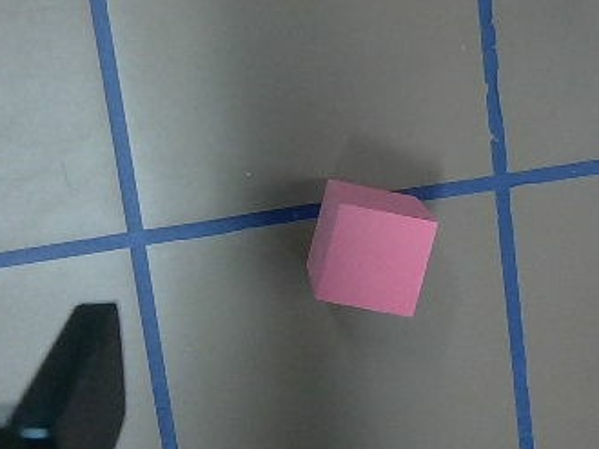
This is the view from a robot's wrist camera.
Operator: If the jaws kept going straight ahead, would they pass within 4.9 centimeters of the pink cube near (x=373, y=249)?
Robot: no
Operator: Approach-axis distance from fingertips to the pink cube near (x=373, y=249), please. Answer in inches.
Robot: Estimated 12.3 inches.
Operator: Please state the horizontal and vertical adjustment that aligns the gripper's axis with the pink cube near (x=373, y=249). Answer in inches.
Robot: The gripper should go 0.6 inches right and 4.2 inches down.
